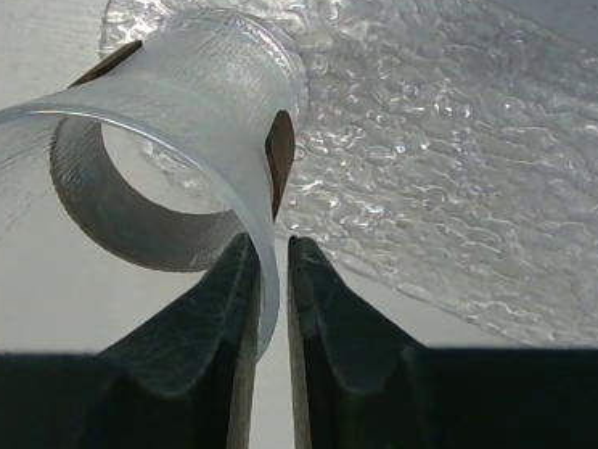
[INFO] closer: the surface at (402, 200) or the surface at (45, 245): the surface at (45, 245)
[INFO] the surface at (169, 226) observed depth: 19.7 cm
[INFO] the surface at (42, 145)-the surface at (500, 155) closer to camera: the surface at (42, 145)
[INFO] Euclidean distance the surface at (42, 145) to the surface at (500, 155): 15.6 cm
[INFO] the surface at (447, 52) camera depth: 21.3 cm
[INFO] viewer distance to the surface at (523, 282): 25.8 cm
